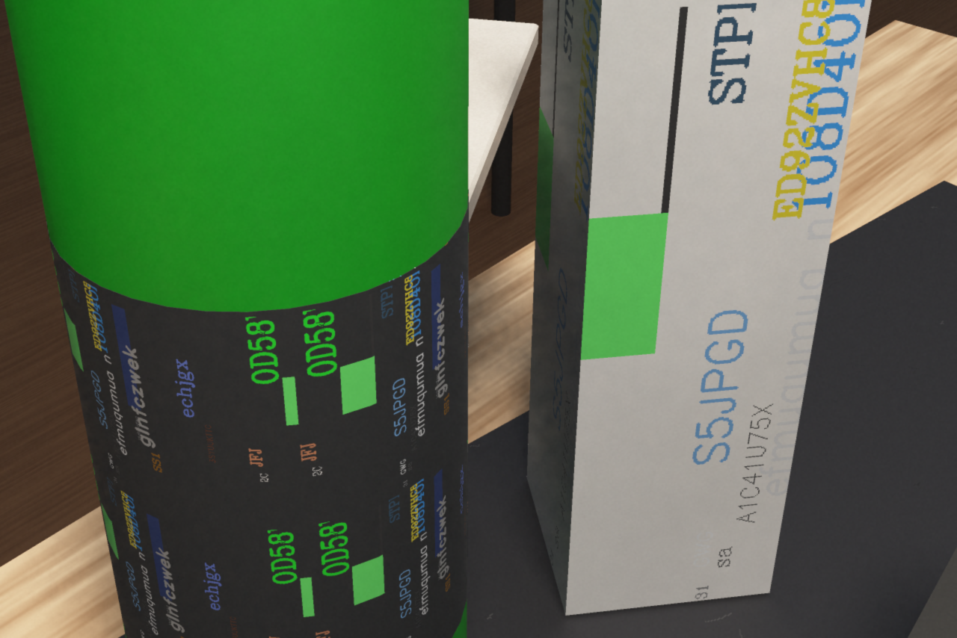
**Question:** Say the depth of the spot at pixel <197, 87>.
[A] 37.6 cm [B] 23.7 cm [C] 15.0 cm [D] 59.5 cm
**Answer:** B

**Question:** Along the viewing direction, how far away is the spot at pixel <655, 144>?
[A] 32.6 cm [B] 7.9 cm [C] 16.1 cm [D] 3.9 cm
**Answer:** A

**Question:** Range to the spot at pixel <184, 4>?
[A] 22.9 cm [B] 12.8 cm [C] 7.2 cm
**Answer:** A

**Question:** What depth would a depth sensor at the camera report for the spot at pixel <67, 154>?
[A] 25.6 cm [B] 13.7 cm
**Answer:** A

